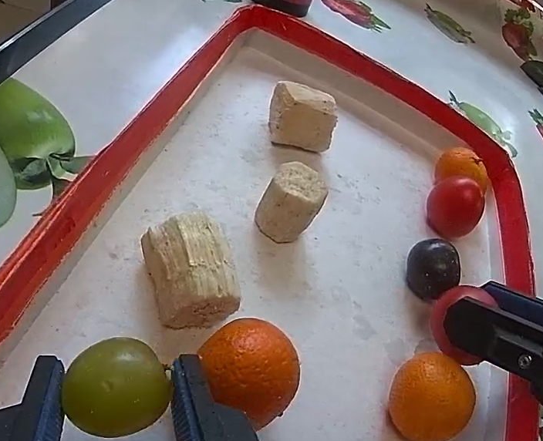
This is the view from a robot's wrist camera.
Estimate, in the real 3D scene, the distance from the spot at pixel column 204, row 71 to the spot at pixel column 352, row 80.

0.115 m

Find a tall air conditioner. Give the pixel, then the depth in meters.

Can't see any tall air conditioner

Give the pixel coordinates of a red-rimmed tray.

column 18, row 273

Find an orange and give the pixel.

column 250, row 371

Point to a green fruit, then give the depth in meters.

column 116, row 387, 0.102 m

